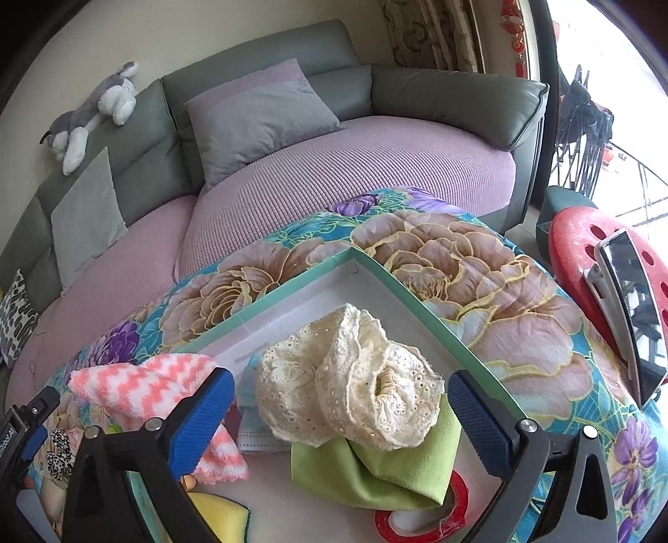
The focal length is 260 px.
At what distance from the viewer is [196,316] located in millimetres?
262

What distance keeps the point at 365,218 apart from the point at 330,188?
13.3cm

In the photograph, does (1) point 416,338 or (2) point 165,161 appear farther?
(2) point 165,161

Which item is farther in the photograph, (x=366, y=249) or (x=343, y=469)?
(x=366, y=249)

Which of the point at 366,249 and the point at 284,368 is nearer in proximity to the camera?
the point at 284,368

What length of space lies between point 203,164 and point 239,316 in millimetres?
573

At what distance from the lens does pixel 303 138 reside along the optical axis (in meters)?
0.574

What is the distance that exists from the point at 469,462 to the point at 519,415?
0.138ft

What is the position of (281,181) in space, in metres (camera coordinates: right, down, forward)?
(-0.107, -0.210, 0.437)

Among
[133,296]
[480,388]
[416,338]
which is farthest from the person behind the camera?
[133,296]

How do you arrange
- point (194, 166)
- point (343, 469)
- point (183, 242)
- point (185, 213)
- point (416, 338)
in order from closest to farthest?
point (343, 469) → point (416, 338) → point (183, 242) → point (185, 213) → point (194, 166)

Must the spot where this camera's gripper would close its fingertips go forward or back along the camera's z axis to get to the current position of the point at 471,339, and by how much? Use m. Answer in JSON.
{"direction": "forward", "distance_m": 0.036}

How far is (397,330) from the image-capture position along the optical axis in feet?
0.627

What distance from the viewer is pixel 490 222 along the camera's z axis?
547 mm

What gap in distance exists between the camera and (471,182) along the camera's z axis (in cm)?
43.6

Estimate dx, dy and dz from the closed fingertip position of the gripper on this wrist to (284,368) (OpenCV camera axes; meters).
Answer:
(-0.032, 0.005, 0.010)

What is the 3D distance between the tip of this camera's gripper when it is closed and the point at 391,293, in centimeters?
9.0

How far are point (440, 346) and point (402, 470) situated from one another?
8.7cm

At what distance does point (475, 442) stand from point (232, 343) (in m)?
0.208

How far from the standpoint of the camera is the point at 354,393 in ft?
0.337

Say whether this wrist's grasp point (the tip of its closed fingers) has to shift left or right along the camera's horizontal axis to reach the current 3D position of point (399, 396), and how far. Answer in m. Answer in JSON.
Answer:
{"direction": "right", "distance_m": 0.030}

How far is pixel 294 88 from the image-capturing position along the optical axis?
21.82 inches

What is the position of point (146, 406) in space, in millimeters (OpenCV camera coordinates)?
(-107, 62, 104)

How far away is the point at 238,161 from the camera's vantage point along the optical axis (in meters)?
0.553

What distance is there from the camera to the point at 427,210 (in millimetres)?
283

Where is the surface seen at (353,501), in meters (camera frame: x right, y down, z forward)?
(0.008, 0.110, 0.104)

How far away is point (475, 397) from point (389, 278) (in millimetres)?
128
